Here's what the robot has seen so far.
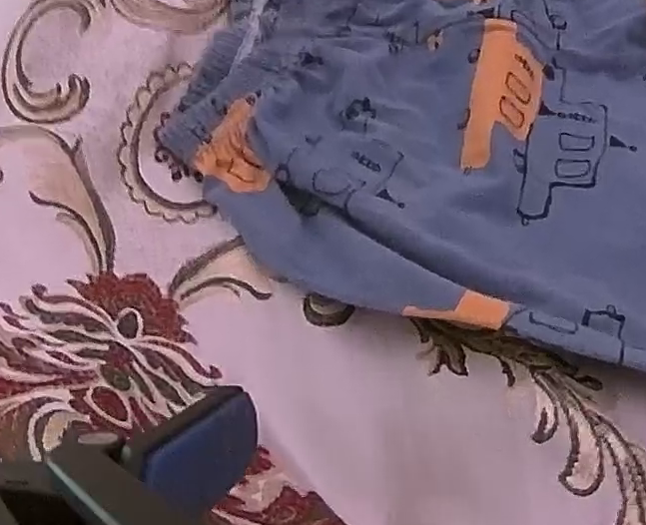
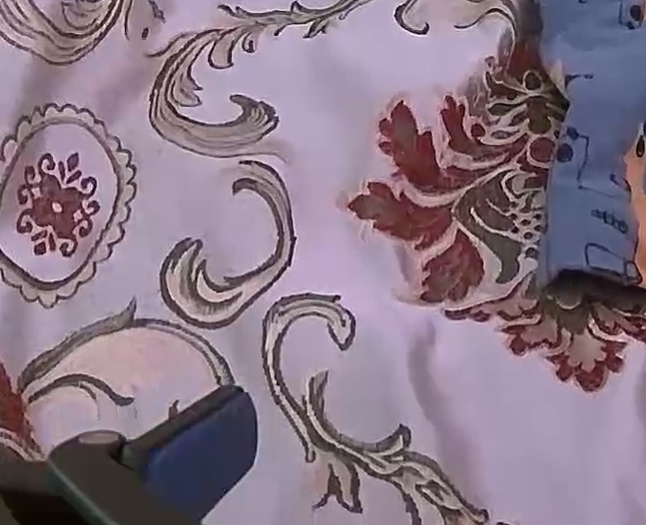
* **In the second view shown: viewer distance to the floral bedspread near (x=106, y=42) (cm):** 31.1
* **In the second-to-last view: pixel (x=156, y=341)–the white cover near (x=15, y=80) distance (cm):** 13.2
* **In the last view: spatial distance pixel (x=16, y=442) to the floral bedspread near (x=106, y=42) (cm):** 18.2
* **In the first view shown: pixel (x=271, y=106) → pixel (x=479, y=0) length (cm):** 12.9
